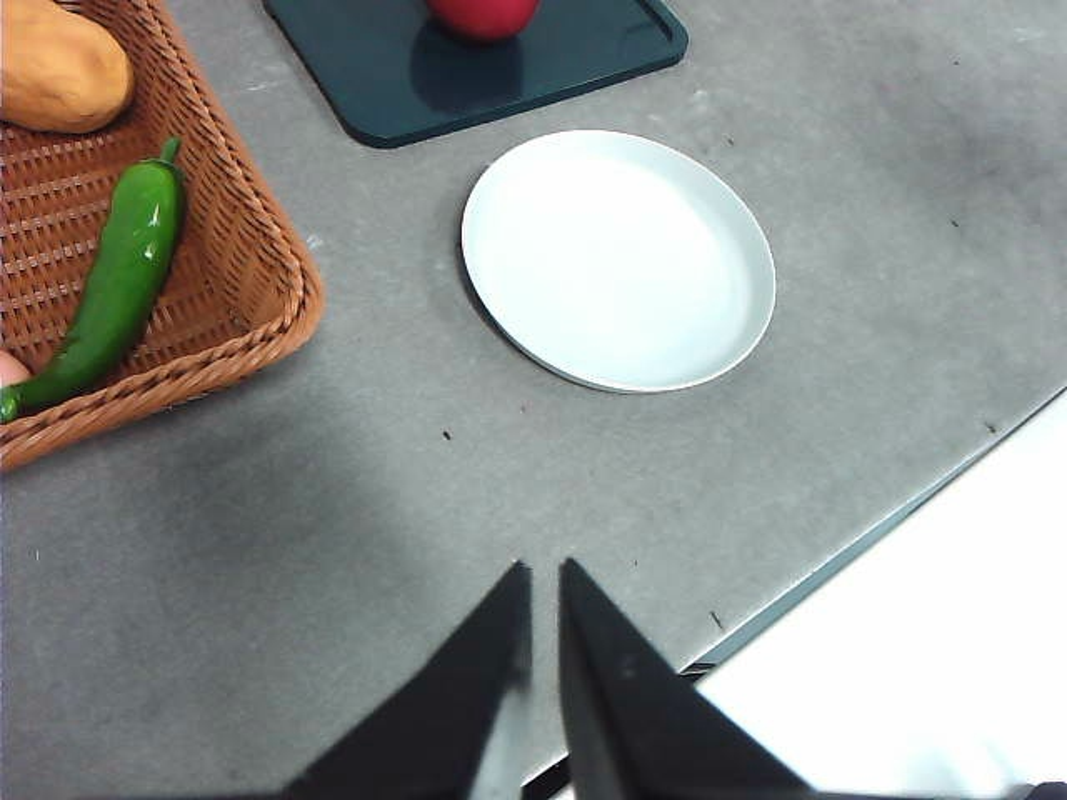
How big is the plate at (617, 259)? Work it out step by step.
Physical size ~ 18.4 cm
Opposite edges: (465, 260), (772, 260)
Apparent size = 772 - 465 = 307 px
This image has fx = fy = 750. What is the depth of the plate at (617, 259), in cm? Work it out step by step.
Distance from the camera = focal length * physical size / apparent size = 750 * 18.4 / 307 = 45.0 cm
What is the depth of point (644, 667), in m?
0.09
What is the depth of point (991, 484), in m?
0.43
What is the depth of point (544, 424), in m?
0.39
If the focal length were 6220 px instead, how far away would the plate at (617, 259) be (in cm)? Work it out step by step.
Distance from the camera = focal length * physical size / apparent size = 6220 * 18.4 / 307 = 372.8 cm
